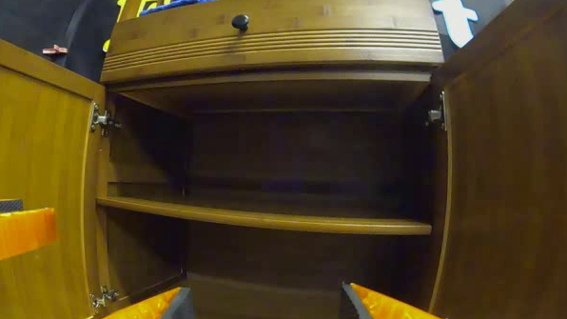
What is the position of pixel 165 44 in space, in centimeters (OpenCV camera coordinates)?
(-19.5, -21.8, 44.7)

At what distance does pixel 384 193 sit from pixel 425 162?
30.0cm

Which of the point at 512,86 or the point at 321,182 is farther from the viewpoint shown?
the point at 321,182

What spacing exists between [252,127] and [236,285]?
47.7cm

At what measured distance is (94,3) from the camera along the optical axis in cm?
95.4

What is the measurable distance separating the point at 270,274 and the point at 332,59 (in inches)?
24.08

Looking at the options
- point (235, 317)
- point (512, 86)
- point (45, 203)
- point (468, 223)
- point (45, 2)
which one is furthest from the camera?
point (45, 2)

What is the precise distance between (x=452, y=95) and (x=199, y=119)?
2.125 ft

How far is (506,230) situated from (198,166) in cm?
71.4

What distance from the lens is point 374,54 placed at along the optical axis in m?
0.373

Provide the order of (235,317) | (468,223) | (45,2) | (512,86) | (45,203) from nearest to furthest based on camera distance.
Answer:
(512,86), (468,223), (45,203), (235,317), (45,2)

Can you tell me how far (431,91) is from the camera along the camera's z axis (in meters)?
0.372

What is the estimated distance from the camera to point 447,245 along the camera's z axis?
303mm

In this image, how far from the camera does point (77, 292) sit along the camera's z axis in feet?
1.279

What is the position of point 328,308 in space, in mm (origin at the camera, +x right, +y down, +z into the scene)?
(116, 413, 664)

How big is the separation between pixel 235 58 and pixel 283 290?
0.640m

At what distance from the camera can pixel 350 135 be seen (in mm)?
723

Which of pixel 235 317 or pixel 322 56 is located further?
pixel 235 317

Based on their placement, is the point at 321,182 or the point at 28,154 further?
the point at 321,182

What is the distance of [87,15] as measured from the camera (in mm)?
945

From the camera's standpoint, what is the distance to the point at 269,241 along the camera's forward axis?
0.754 metres

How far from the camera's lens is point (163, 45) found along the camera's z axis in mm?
448

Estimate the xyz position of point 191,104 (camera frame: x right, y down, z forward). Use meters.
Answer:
(-0.190, -0.130, 0.605)
